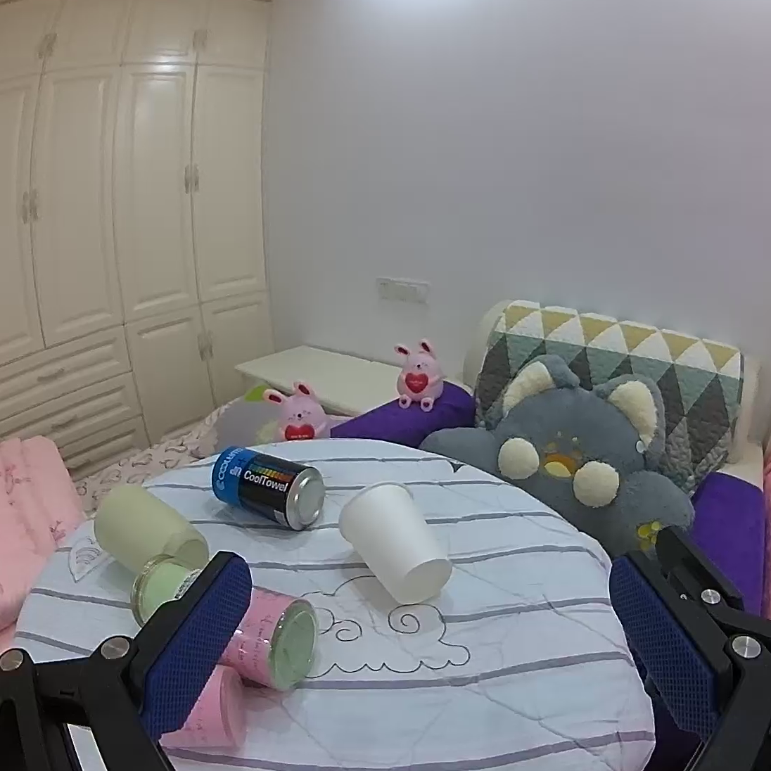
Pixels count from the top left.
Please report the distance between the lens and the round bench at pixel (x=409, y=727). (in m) 0.227 m
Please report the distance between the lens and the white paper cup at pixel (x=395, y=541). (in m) 0.326 m
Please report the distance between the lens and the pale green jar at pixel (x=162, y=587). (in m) 0.254 m
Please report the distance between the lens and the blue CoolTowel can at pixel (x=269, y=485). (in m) 0.397 m
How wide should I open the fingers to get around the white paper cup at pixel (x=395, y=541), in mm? 60 mm
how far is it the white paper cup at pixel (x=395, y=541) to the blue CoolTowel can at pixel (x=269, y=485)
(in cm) 15.0 cm
